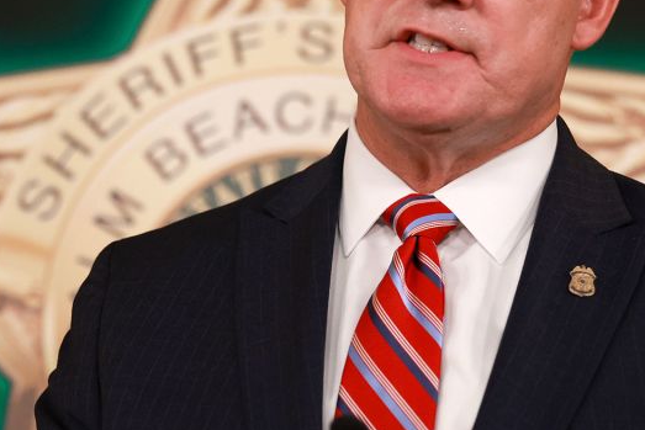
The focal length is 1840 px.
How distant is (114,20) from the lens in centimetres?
371

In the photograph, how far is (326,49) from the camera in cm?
372

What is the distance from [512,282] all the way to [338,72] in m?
1.86

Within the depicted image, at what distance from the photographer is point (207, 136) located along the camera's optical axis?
3718 mm

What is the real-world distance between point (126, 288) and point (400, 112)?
1.17 ft

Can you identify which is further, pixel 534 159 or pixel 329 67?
pixel 329 67

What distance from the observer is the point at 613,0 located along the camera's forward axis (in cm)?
209

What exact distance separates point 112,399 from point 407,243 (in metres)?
0.34

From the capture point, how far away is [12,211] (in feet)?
12.1

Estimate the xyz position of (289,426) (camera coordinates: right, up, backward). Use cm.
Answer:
(-3, -20, -178)

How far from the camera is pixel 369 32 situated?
192cm

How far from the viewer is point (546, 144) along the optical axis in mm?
2002

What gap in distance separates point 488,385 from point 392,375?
3.9 inches

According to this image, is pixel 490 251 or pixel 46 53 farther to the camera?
pixel 46 53

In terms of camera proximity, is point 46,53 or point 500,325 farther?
point 46,53

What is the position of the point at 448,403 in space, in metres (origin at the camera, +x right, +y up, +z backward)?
(0.12, -0.19, -1.82)

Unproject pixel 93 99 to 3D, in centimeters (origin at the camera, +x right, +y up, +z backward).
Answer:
(-46, 23, -371)

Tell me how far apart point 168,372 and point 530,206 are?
0.42m

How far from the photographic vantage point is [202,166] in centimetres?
371

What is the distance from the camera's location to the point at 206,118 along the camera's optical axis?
12.2ft

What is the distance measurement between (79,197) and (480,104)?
191cm
